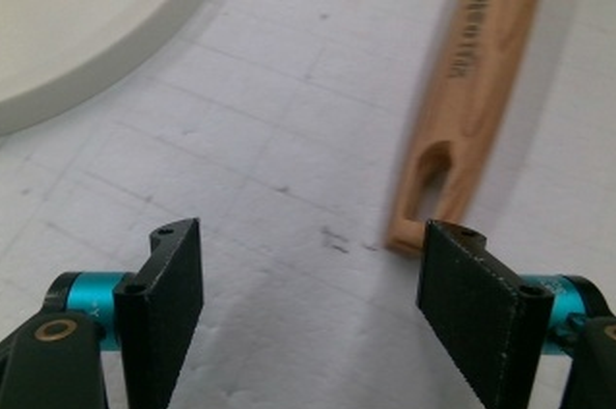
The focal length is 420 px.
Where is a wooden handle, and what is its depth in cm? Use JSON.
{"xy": [481, 54], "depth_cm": 11.5}
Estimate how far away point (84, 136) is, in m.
0.137
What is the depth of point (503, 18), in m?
0.117
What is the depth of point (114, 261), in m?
0.120
